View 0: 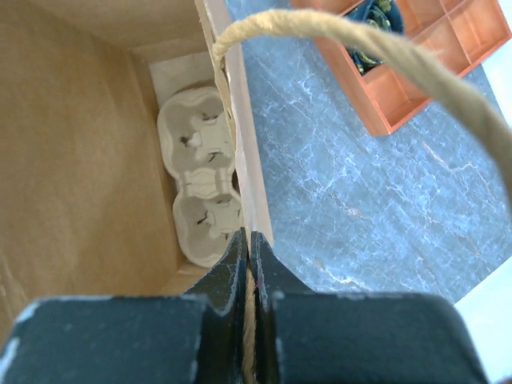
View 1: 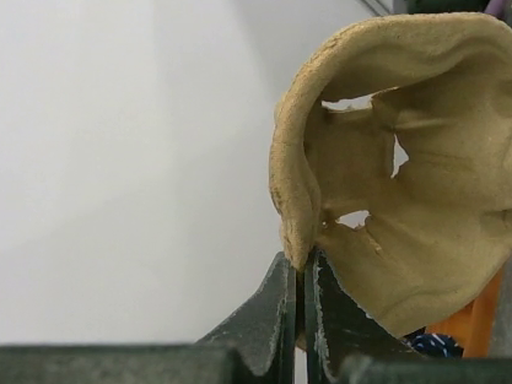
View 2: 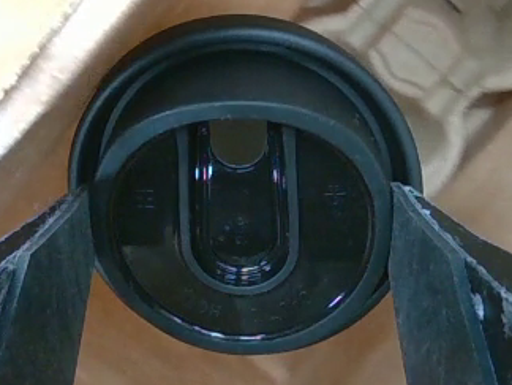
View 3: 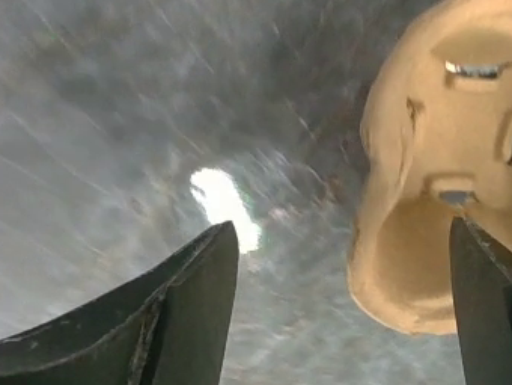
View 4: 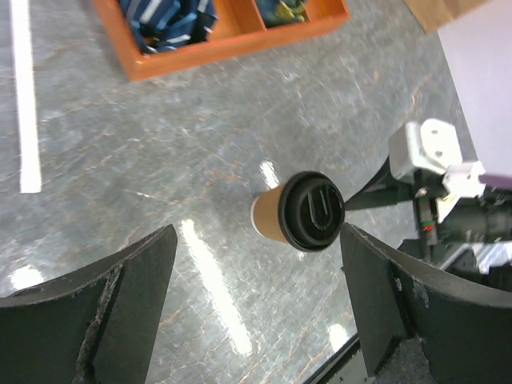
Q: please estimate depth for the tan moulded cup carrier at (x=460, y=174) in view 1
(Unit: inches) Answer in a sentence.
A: It's about 6.9 inches away.
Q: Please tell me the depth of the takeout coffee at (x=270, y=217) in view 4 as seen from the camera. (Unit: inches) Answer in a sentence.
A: I'd estimate 13.8 inches.
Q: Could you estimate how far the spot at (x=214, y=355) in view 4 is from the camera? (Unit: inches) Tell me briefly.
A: Maybe 14.5 inches.
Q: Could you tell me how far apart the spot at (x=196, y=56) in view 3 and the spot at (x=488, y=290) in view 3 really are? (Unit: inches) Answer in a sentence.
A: That's roughly 4.4 inches.
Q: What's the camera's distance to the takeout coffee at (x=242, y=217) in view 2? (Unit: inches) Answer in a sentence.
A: I'd estimate 5.9 inches.
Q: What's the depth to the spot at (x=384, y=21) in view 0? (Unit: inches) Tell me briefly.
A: Approximately 16.4 inches.
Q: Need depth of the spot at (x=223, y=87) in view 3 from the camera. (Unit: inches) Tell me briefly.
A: Depth: 7.2 inches.
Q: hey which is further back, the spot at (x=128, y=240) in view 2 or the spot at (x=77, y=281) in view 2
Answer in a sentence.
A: It would be the spot at (x=128, y=240) in view 2.
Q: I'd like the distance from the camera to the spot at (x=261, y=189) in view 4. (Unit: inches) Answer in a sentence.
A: The spot at (x=261, y=189) in view 4 sits about 16.7 inches away.
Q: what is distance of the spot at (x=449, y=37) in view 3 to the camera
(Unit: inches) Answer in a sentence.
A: It's roughly 5.6 inches from the lens.
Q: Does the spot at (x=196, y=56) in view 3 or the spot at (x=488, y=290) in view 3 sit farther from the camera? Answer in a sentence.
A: The spot at (x=196, y=56) in view 3, it's more distant.
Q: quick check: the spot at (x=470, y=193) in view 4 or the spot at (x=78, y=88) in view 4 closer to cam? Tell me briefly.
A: Should be the spot at (x=470, y=193) in view 4.
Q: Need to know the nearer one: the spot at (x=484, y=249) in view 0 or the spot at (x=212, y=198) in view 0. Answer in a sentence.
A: The spot at (x=212, y=198) in view 0 sits closer.
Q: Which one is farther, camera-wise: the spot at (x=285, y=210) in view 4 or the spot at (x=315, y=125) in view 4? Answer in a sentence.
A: The spot at (x=315, y=125) in view 4, it's more distant.
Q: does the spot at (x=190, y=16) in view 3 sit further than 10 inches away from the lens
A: nope
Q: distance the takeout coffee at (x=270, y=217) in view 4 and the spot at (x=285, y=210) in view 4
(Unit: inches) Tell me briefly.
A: Approximately 1.1 inches.
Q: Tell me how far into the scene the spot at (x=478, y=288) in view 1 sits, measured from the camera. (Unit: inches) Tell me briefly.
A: 6.7 inches from the camera.
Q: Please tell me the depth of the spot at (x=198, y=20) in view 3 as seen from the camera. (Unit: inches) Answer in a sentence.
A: That's 6.8 inches.
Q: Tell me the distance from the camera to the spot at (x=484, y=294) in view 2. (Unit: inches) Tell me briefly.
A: Roughly 3.5 inches.
